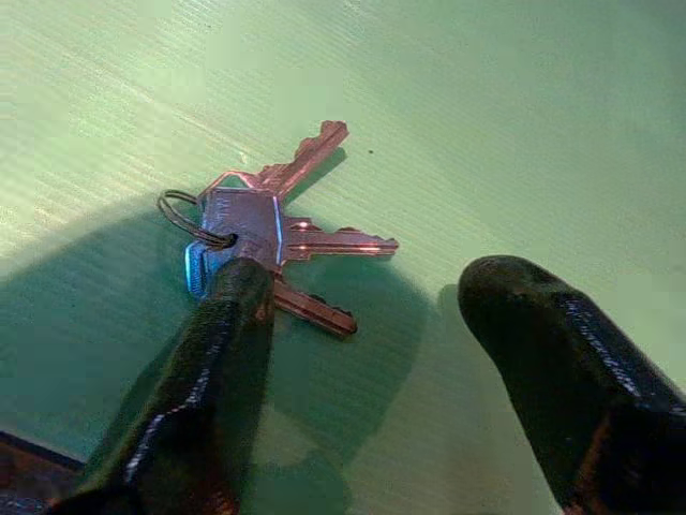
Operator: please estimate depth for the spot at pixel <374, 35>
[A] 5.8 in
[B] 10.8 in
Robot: [A]
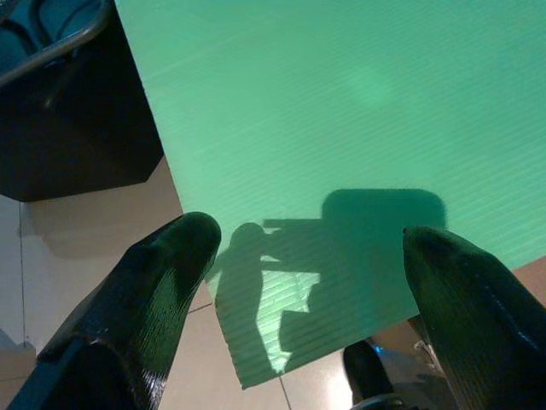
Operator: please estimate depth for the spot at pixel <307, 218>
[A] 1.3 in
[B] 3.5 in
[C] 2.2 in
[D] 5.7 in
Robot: [D]
